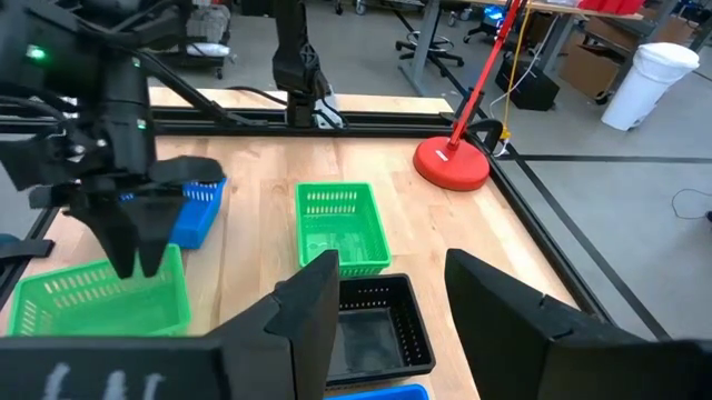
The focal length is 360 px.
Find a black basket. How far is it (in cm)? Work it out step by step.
Location: (373, 327)
Edges: (366, 276), (381, 378)
Size in pixels = √((381 − 366)² + (378 − 276)²) = 103 px
Actual size ≈ 11.1 cm
Distance from the camera = focal length × actual size / size in pixels = 360 × 11.1 / 103 = 38.8 cm
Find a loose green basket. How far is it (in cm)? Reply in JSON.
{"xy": [101, 299], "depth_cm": 41.0}
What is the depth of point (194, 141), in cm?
65.2
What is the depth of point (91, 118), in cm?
29.0
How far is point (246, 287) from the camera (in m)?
0.45
